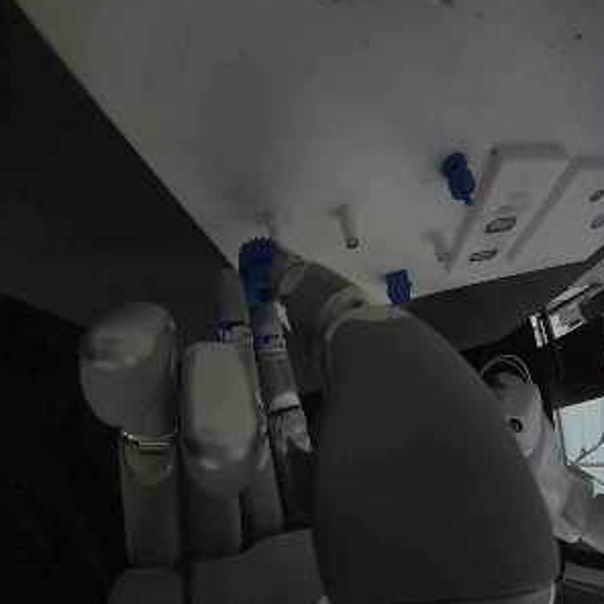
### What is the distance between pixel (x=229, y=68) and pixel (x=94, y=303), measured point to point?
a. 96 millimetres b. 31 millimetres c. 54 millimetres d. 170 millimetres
d

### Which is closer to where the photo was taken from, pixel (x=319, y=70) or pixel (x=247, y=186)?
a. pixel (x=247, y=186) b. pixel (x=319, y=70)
b

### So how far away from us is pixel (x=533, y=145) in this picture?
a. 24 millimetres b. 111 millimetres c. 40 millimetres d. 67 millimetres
b

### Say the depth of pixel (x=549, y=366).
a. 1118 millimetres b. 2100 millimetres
a

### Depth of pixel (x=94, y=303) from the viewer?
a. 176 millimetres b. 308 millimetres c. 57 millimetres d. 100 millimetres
a

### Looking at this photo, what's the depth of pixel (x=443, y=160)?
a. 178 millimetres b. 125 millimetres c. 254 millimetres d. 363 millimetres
b

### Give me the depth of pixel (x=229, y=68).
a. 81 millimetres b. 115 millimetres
a

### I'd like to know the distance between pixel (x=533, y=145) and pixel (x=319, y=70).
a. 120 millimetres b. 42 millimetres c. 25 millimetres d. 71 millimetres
a

